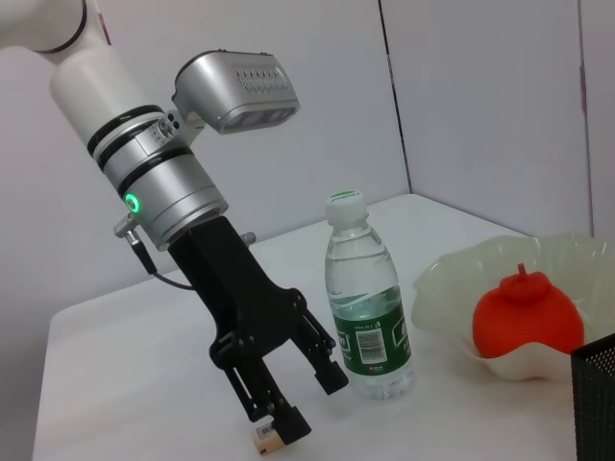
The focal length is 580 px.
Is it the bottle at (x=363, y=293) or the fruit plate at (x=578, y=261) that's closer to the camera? bottle
